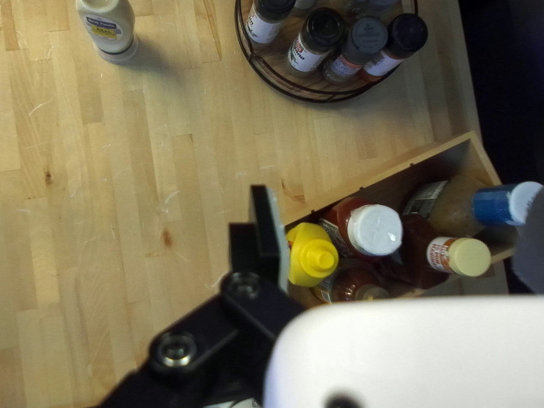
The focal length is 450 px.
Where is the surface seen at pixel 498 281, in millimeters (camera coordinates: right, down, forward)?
(316, 108, 682)

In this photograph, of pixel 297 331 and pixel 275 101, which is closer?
pixel 297 331

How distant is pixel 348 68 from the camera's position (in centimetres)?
54.8

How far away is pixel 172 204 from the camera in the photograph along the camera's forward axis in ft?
1.93

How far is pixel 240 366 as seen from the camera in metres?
0.12

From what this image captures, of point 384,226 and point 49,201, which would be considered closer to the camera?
point 384,226

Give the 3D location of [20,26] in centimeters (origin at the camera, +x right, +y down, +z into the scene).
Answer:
(-33.0, -23.5, 55.5)

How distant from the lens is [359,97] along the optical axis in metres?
0.65

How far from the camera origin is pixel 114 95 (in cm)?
57.6

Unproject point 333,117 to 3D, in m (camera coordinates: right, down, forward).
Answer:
(0.083, -0.120, 0.637)

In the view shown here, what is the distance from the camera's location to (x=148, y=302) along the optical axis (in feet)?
1.89

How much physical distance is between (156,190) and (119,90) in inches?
5.64

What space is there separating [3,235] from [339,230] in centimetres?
41.6

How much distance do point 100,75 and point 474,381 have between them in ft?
1.95

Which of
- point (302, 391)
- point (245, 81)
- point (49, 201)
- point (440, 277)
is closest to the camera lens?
point (302, 391)

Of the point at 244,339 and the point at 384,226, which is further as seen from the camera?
the point at 384,226

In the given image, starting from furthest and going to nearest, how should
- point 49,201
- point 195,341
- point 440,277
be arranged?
point 49,201 → point 440,277 → point 195,341

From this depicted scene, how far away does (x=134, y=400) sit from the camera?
0.301ft

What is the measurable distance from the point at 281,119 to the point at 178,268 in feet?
0.80

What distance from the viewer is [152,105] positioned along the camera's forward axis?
0.59m

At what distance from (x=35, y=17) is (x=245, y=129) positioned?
0.32 meters

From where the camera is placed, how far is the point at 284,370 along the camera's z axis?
8.3cm

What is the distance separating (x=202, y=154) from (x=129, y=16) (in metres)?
0.19
